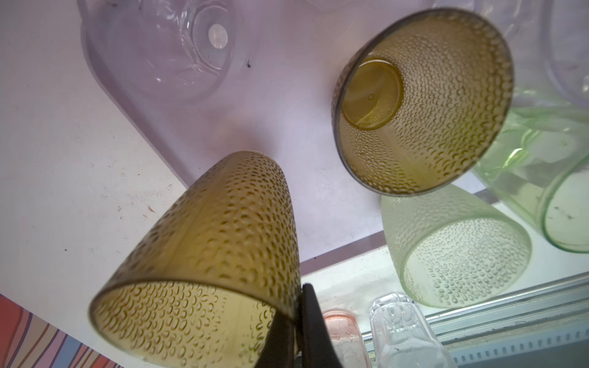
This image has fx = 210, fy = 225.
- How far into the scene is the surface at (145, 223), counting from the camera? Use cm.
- 22.6 cm
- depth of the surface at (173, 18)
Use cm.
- 14.2 cm
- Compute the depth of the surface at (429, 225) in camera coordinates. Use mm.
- 118 mm
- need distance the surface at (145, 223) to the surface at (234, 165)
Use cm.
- 17.8 cm
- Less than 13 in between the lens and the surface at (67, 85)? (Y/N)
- Y
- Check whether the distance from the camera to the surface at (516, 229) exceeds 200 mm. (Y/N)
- N
